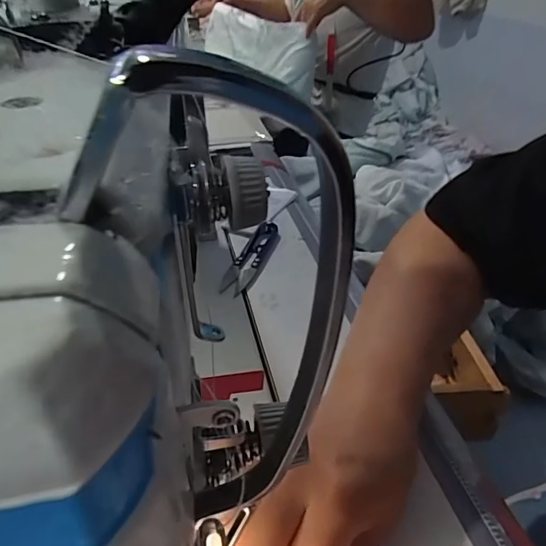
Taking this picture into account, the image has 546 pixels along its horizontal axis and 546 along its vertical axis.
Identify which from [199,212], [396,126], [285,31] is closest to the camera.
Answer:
[199,212]

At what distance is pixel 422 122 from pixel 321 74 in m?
1.538

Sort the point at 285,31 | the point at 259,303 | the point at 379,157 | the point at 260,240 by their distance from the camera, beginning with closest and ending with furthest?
the point at 259,303, the point at 260,240, the point at 379,157, the point at 285,31

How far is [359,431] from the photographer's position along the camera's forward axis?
235 millimetres

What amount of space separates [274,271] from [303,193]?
560 mm

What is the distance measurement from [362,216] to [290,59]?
50.4 cm

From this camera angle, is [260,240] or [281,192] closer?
[260,240]

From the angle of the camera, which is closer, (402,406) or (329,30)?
(402,406)

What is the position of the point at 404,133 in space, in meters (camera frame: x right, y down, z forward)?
(0.733, -0.780, 2.577)

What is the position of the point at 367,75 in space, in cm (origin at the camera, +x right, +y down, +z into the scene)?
(26.2, -55.0, 127.7)

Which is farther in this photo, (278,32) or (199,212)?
(278,32)

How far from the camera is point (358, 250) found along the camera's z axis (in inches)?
31.36

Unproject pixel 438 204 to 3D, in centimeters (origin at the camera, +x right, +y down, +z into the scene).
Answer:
(13.3, -5.6, 37.7)

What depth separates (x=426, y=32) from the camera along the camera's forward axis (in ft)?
3.442

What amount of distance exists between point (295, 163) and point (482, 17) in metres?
1.882

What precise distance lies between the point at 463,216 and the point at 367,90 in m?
1.105

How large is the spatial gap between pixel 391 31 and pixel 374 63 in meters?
0.191

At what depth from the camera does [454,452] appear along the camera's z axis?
29.1 centimetres

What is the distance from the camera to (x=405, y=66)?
8.581 feet

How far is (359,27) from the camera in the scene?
1.181 m

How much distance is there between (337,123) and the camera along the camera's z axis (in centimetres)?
128.9

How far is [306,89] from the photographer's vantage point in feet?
3.743

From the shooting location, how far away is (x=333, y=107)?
4.174ft
